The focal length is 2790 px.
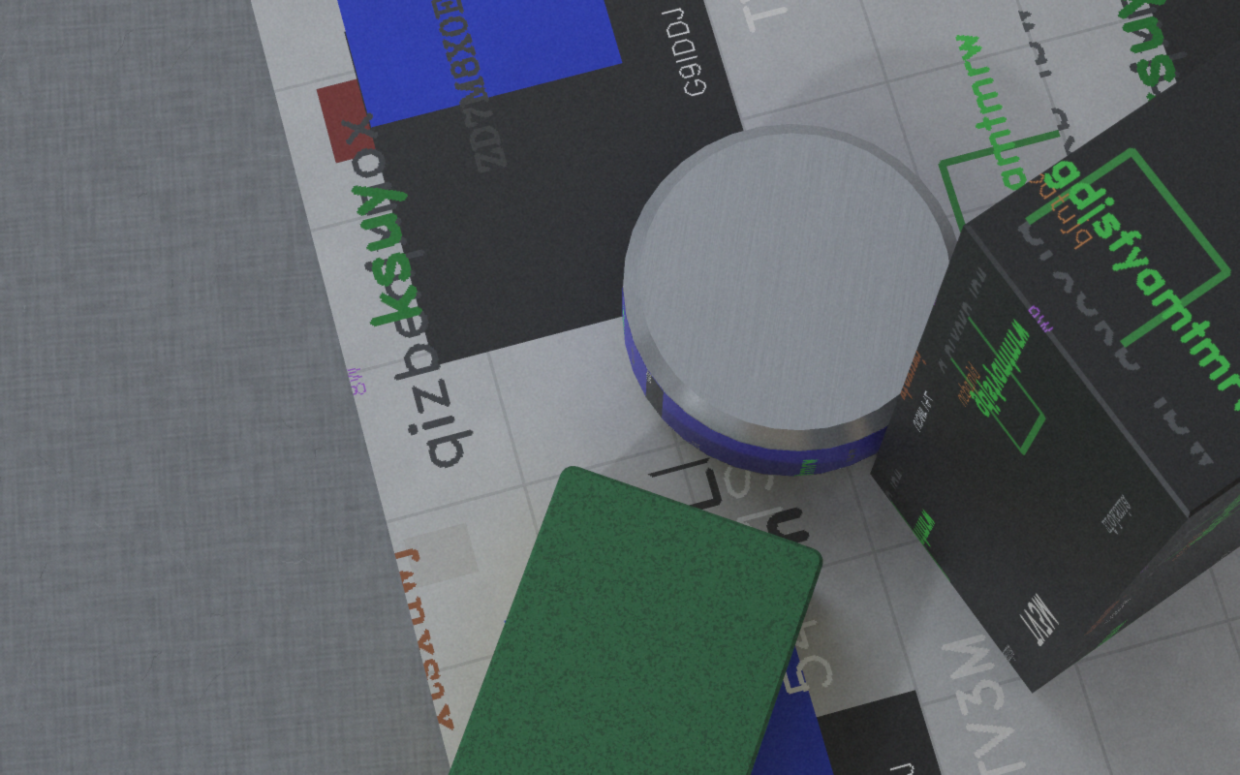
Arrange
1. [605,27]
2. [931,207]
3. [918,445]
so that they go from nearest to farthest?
[918,445], [931,207], [605,27]

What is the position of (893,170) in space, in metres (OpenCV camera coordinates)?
(0.068, -0.054, 0.696)

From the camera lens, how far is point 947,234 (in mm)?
694

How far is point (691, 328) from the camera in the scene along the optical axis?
68.5 centimetres

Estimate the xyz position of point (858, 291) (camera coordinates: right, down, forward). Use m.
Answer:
(0.059, -0.024, 0.688)

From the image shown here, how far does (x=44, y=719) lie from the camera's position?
69.5cm

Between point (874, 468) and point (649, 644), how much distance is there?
0.267 feet

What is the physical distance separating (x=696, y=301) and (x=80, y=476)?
164mm

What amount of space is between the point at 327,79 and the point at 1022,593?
0.23 m

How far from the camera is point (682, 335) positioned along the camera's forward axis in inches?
26.94

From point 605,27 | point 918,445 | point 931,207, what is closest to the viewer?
point 918,445

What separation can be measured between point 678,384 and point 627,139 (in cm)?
8.5

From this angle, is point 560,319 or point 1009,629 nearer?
point 1009,629

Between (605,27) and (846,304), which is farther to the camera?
(605,27)

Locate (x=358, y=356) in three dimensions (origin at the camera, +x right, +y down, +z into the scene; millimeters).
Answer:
(-67, -8, 719)

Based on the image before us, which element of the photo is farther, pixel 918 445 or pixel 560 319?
pixel 560 319

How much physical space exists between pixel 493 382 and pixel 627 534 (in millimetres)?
70

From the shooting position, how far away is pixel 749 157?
0.70 metres

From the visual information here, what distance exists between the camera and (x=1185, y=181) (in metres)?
0.53

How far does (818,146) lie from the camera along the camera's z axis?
69.8 centimetres

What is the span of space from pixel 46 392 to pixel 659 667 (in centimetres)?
17.9

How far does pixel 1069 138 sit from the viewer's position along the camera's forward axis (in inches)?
28.98

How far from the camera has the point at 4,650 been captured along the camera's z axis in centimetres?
69.9
